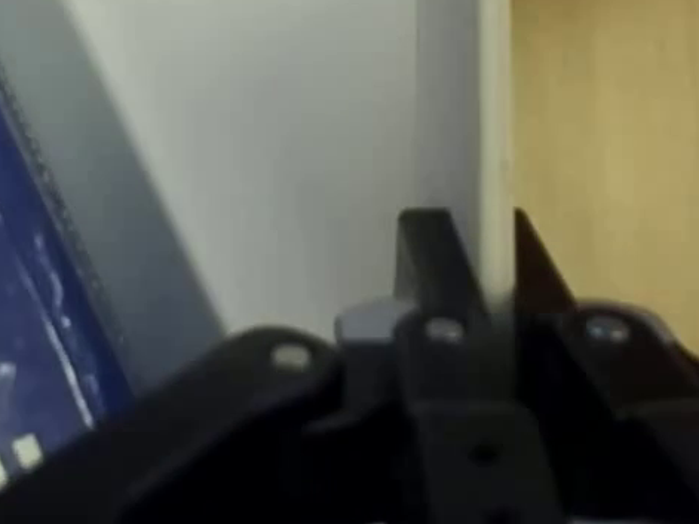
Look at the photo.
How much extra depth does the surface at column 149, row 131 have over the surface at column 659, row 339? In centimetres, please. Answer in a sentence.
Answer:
From the viewpoint, the surface at column 149, row 131 is farther than the surface at column 659, row 339 by approximately 9.2 cm.
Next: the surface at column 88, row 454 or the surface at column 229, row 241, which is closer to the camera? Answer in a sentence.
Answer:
Looking at the surface at column 88, row 454 and the surface at column 229, row 241, what sits nearer the lens is the surface at column 88, row 454.
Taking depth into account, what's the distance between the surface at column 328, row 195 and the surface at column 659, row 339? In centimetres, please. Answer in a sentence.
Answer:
Measured in 3D, the distance from the surface at column 328, row 195 to the surface at column 659, row 339 is 10.5 cm.
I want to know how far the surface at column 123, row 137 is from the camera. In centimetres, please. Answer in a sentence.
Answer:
From the viewpoint of this photo, the surface at column 123, row 137 is 22.2 cm away.
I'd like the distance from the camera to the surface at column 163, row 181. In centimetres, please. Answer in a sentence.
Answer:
The depth of the surface at column 163, row 181 is 22.3 cm.
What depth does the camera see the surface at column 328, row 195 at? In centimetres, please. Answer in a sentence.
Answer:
The z-distance from the camera to the surface at column 328, row 195 is 22.5 cm.
